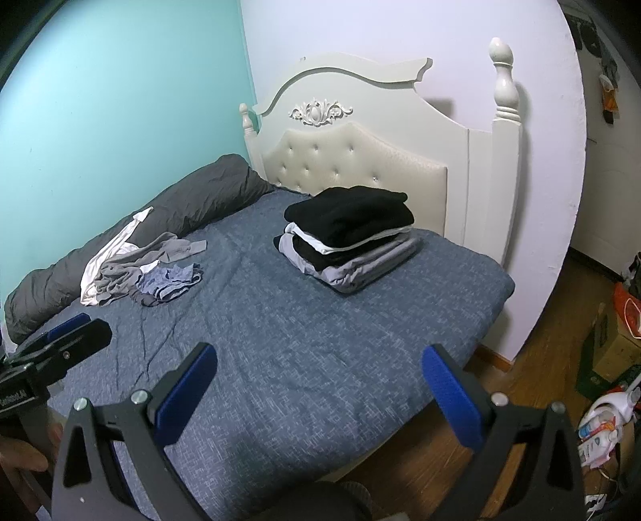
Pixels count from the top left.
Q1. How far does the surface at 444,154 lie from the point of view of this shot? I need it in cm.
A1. 53.7

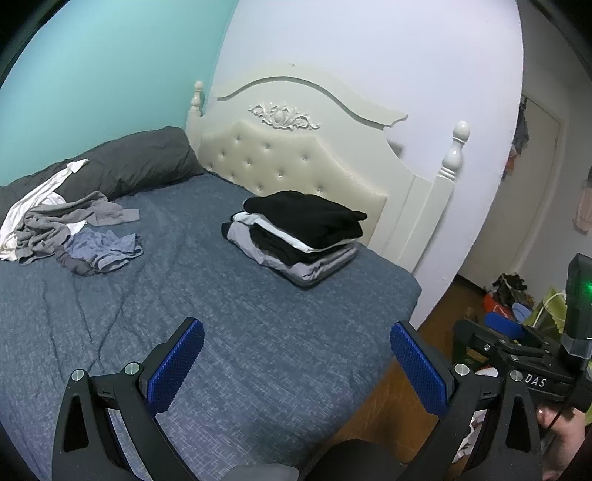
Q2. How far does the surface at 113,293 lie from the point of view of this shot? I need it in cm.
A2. 42.0

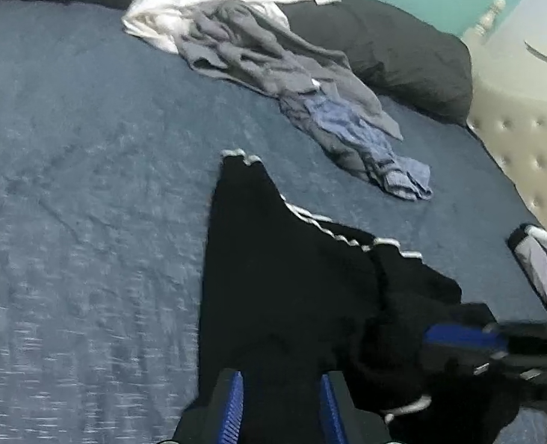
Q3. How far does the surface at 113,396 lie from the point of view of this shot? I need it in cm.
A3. 22.2

